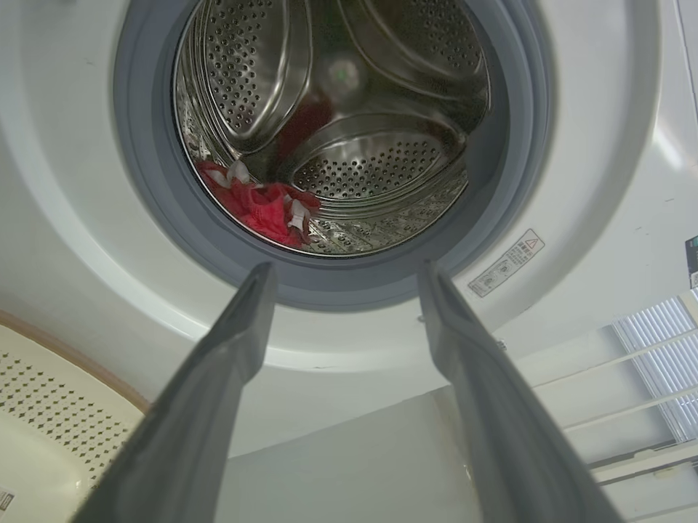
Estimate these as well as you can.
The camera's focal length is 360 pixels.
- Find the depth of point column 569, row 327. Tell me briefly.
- 14.7 inches, roughly.
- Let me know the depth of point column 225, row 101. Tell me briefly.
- Approximately 25.3 inches.
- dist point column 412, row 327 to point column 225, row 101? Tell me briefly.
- It's about 20.9 inches.
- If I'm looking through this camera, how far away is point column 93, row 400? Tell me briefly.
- The depth is 15.9 inches.
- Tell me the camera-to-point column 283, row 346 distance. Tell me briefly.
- It's 16.8 inches away.
